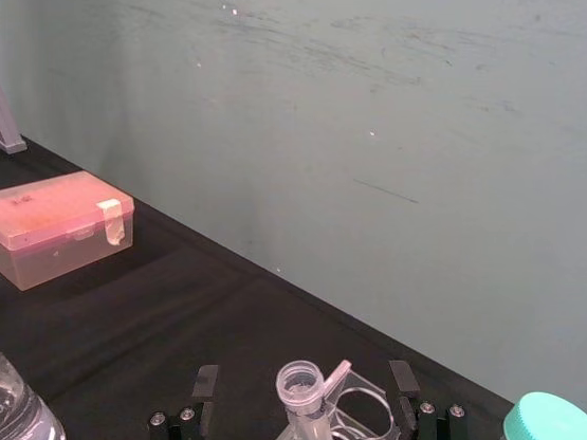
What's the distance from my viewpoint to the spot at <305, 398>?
I'd estimate 156 millimeters.

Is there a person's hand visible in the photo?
No, there isn't.

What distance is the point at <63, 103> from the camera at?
Close to 1159 millimeters.

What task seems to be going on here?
Handling lab containers

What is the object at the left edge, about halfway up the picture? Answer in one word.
Box

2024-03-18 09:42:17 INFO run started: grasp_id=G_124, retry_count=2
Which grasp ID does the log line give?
The grasp ID in the log line is G_124.

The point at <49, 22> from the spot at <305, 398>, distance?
Approximately 1248 millimeters.

